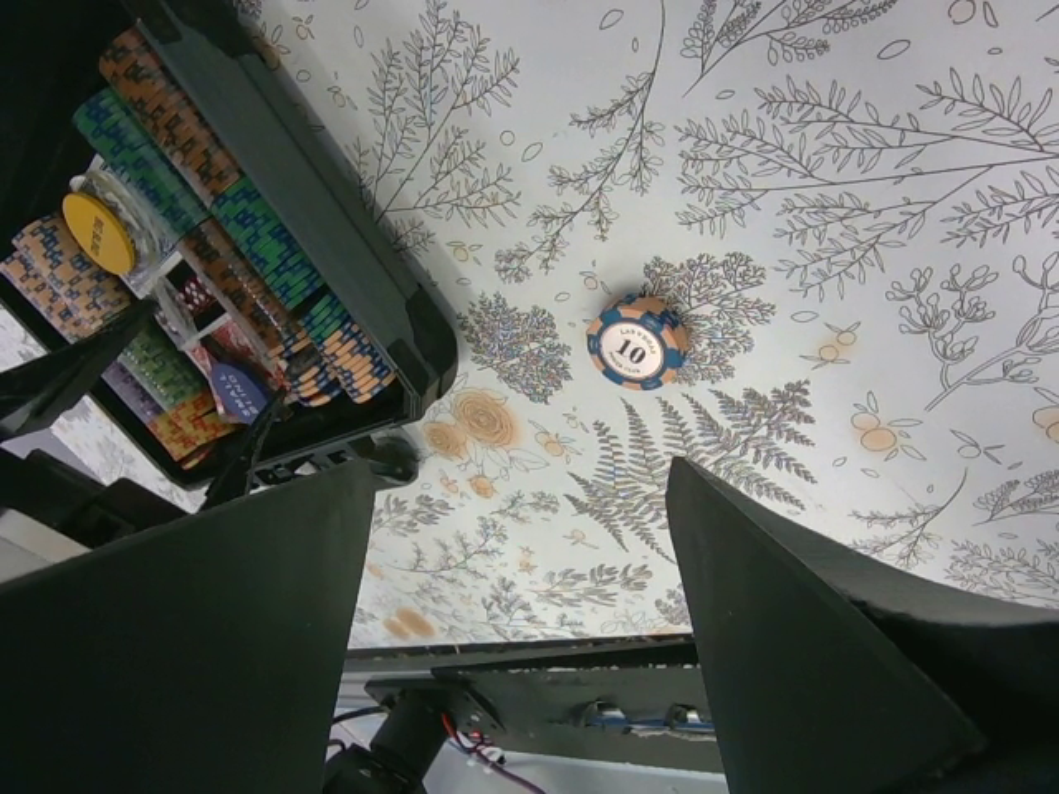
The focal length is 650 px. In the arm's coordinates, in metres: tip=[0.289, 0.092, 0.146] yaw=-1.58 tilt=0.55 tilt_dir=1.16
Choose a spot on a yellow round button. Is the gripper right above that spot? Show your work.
Yellow round button: at (101, 235)
Where the gripper would land: (694, 245)
Gap right in the image ~ -0.316 m
Gap up in the image ~ -0.047 m
Image right, in the arm's axes = (cos(yaw), sin(yaw)) = (cos(-1.58), sin(-1.58)) = (-0.009, -1.000)
Image up, in the arm's axes = (-sin(yaw), cos(yaw)) = (1.000, -0.009)
Move = gap right * image right + gap up * image up = -0.316 * (-0.009, -1.000) + (-0.047) * (1.000, -0.009) = (-0.044, 0.316) m
Target = tip + move = (0.289, 0.092) + (-0.044, 0.316) = (0.245, 0.408) m
Length of the move = sqrt((-0.044)**2 + 0.316**2) = 0.319 m
Lined up (within 0.02 m)? 0.319 >= 0.02, so no
